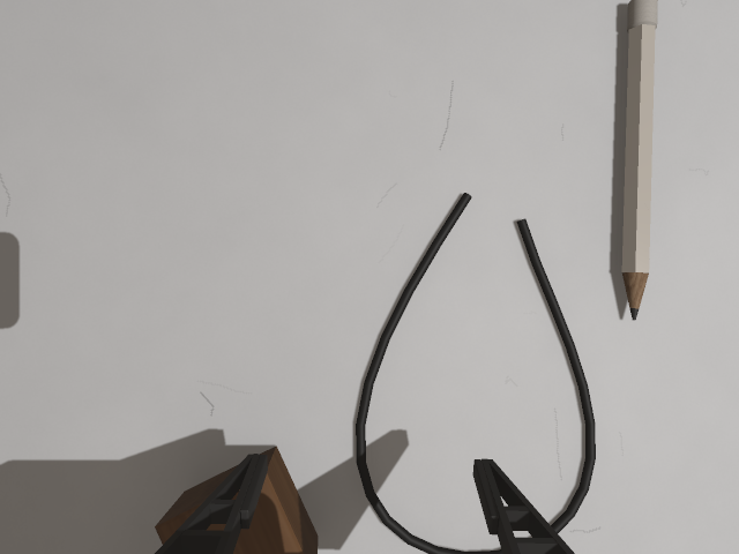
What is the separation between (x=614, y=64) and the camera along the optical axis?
227mm

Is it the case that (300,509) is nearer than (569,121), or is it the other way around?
(300,509)

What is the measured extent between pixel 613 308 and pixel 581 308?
13mm

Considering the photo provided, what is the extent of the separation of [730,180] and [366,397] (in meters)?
0.174

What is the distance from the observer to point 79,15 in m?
0.212

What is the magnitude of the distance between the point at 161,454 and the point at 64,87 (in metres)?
0.143

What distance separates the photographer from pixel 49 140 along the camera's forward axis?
0.207 m

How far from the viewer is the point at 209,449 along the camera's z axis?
20.3 centimetres

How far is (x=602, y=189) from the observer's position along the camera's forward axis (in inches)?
8.74

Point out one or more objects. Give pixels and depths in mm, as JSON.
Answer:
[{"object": "cube", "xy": [271, 517], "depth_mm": 167}, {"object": "pencil", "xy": [639, 149], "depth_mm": 214}]

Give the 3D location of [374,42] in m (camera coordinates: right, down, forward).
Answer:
(0.002, -0.094, 0.220)

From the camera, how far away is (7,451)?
0.198 metres

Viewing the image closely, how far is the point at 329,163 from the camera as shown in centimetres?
21.4

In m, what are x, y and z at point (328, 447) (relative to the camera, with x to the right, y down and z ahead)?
(-0.015, 0.064, 0.206)

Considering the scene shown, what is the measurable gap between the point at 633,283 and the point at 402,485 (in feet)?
0.385

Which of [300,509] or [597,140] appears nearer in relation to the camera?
[300,509]

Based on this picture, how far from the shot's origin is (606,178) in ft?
0.730

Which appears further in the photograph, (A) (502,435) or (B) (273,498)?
(A) (502,435)
